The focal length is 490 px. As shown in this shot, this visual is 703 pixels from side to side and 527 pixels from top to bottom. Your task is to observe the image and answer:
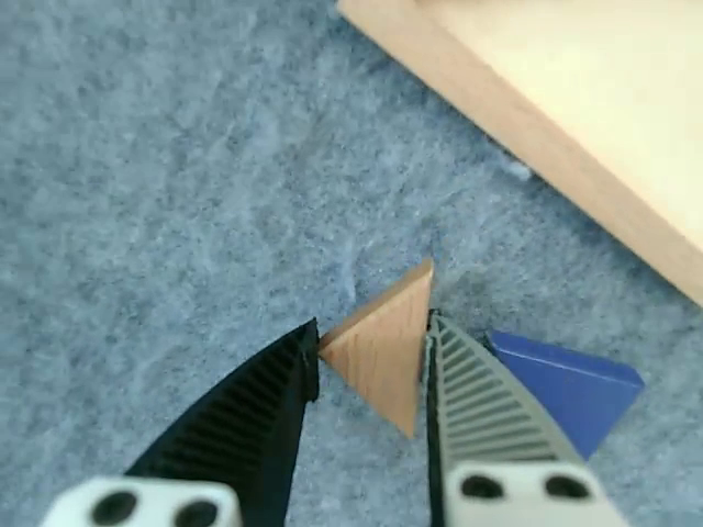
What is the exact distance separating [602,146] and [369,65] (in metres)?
0.055

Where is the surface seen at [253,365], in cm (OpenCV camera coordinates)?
(-2.1, 2.2, 10.6)

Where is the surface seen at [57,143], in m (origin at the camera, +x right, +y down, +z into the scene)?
(-0.065, -0.027, 0.110)

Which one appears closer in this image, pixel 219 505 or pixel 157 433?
pixel 219 505

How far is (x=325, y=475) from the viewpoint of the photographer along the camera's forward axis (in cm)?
16.2

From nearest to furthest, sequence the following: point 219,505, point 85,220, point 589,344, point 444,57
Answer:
point 219,505 → point 444,57 → point 85,220 → point 589,344

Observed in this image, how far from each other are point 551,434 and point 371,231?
61 mm

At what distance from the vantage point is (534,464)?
7.7cm

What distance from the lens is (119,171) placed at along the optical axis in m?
0.114

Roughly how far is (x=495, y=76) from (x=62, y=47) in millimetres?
88

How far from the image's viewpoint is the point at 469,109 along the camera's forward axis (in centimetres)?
10.2

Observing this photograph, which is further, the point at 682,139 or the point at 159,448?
the point at 682,139

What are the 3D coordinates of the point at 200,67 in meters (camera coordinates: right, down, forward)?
(-0.032, -0.041, 0.104)

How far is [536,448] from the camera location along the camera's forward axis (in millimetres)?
81

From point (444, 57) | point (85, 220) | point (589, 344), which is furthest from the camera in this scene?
point (589, 344)

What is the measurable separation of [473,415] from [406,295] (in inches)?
1.29

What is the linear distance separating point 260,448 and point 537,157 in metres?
0.081

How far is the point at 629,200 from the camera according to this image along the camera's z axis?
11.3 cm

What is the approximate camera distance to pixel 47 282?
12.6 centimetres

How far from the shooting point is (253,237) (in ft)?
0.402

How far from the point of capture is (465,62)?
97 mm

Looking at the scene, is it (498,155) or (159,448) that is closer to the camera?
(159,448)

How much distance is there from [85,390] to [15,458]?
0.039 meters
